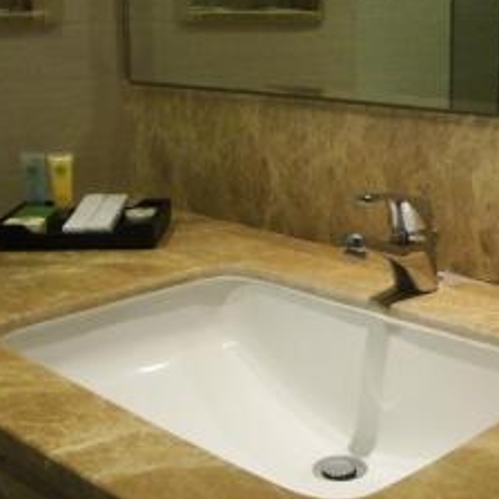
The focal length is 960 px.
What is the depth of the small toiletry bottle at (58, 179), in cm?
155.1
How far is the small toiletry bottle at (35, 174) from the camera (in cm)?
154.9
